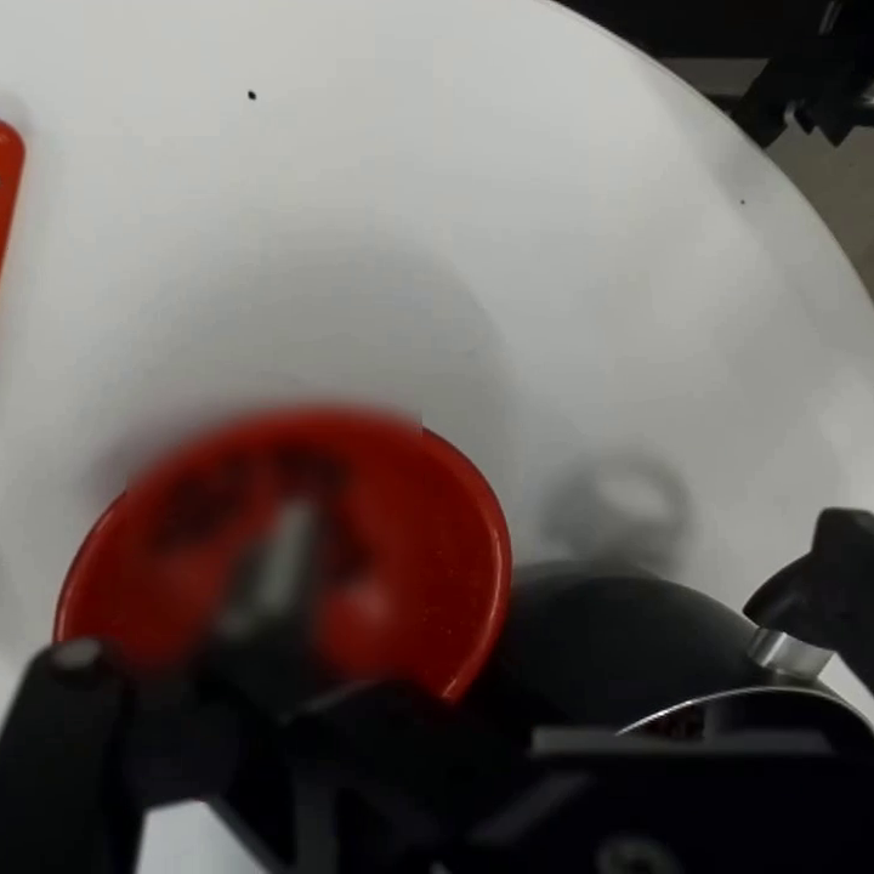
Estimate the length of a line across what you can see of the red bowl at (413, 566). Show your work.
Actual size ≈ 15.4 cm
Opposite edges: (98, 520), (509, 566)
Apparent size = √((509 − 98)² + (566 − 520)²) = 414 px
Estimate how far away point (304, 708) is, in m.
0.095
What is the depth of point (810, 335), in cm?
40.9
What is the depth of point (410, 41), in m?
0.297
